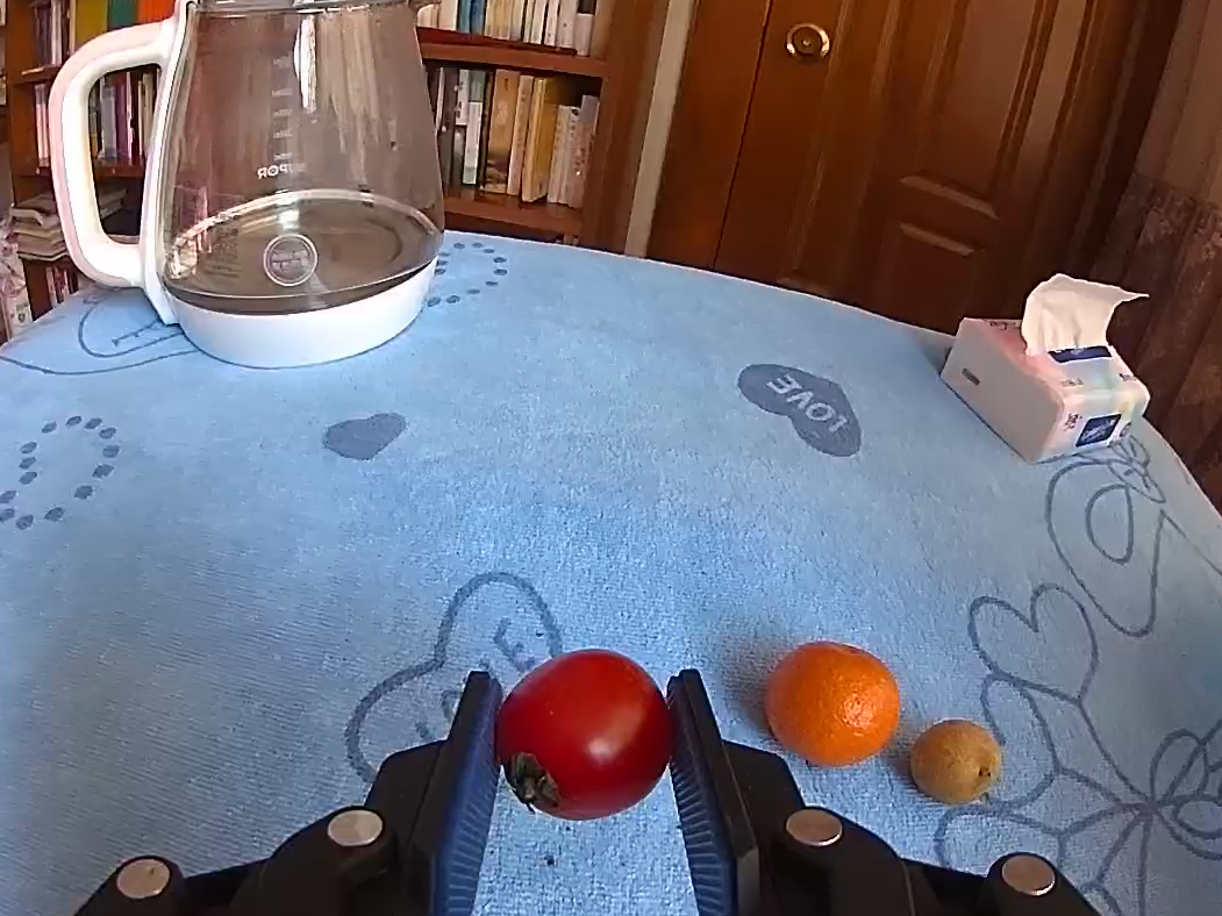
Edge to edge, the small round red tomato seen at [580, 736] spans 0.028 meters.
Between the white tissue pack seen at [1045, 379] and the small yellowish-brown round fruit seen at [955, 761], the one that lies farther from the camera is the white tissue pack.
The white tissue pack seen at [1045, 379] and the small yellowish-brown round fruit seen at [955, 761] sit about 0.259 meters from each other.
